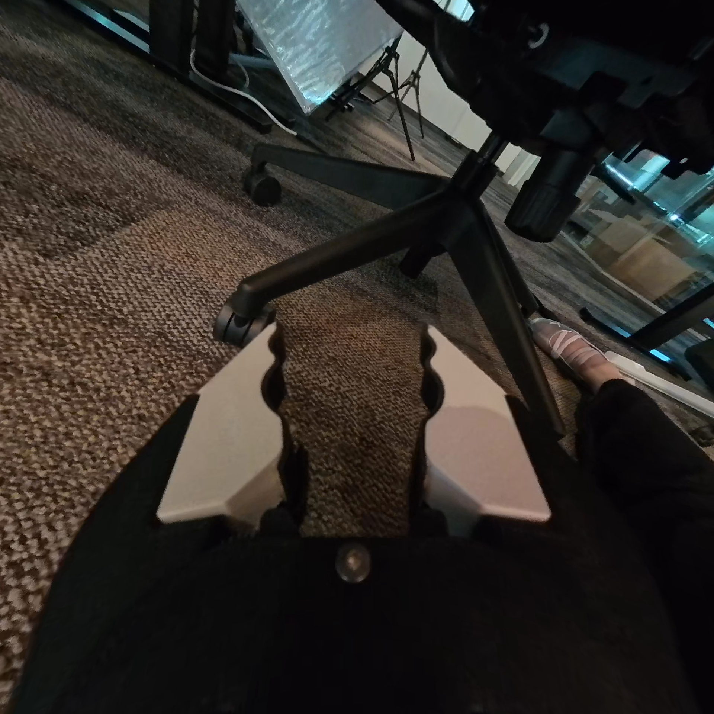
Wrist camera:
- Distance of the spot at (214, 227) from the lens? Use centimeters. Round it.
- Approximately 47 cm.
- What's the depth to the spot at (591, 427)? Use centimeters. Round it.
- Estimated at 56 cm.
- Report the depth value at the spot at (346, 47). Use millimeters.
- It's roughly 881 mm from the lens.
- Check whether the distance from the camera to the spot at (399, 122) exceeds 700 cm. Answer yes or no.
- no
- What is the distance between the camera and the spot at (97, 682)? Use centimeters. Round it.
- Depth: 4 cm.
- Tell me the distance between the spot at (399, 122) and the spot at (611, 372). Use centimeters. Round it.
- Best guess: 308 cm.
